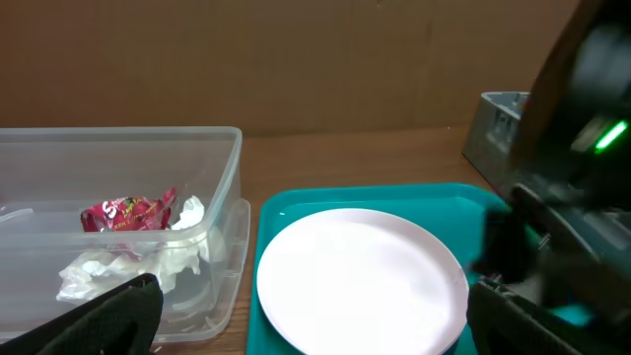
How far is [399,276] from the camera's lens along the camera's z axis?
306 mm

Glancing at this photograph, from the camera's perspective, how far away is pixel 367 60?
565 millimetres

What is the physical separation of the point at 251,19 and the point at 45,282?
43.8cm

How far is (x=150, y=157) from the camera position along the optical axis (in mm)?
366

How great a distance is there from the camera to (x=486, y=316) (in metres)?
0.086

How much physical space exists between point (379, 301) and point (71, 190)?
377 millimetres

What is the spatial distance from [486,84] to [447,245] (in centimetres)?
41.9

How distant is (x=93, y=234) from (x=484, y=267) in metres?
0.252

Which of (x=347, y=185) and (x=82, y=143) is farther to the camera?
(x=347, y=185)

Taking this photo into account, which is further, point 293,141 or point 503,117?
point 293,141

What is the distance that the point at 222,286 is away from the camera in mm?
292

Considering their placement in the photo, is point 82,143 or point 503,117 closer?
point 82,143

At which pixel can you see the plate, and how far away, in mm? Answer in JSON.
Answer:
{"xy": [360, 281], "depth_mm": 300}

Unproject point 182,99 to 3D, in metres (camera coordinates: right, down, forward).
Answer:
(-0.233, -0.139, 0.556)

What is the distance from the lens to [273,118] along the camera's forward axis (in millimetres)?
595

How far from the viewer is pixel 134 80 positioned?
53.0cm

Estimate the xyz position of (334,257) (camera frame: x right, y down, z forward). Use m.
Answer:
(0.018, 0.080, 0.324)

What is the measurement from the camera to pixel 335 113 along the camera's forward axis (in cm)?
60.7
